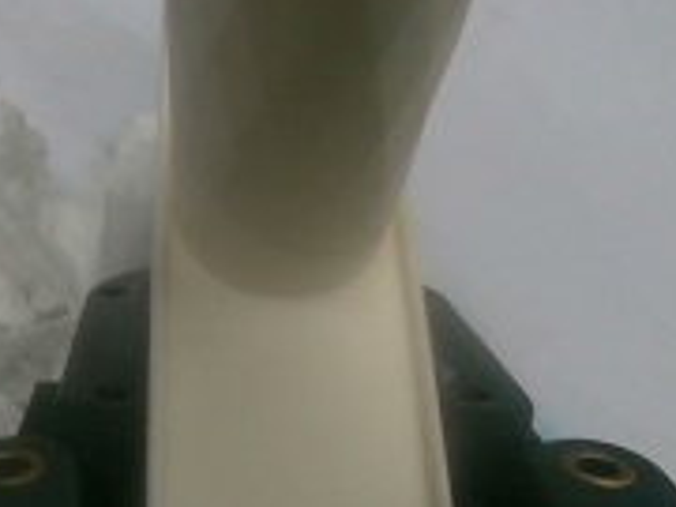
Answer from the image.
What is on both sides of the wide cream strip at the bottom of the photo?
Dark parts with ringed holes
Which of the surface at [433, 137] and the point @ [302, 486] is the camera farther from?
surface at [433, 137]
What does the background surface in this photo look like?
It is a plain, pale white or light grey surface.
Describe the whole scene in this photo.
A wide cream strip runs up from the bottom of the view, with a large, pale, rounded shape in front of its upper part. Dark parts with brass-coloured rings around holes sit on either side of the strip. Behind them is a pale, plain surface, with crumpled, whitish, plastic-like material at the left.
